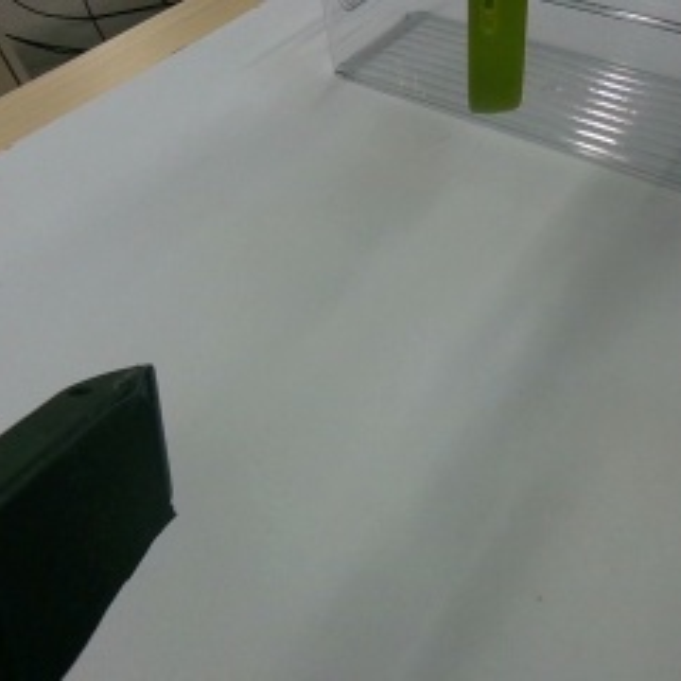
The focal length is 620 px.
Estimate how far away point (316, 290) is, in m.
0.270
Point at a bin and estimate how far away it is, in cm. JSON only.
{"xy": [668, 129], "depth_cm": 32.9}
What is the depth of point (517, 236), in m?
0.287
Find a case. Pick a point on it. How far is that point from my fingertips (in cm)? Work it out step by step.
Where the fingertips would meet: pixel (469, 381), depth ≈ 11.4 cm
Case: pixel (497, 55), depth ≈ 15.1 cm
Ahead = object depth - fingertip depth = 15.1 - 11.4 = 3.7 cm
Right of the fingertips ≈ 1.0 cm
Down from the fingertips ≈ -7.8 cm
Distance = sqrt(ahead^2 + right^2 + down^2) = sqrt(3.7^2 + 1.0^2 + (-7.8)^2) = 8.7 cm
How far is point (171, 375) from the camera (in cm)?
24.3
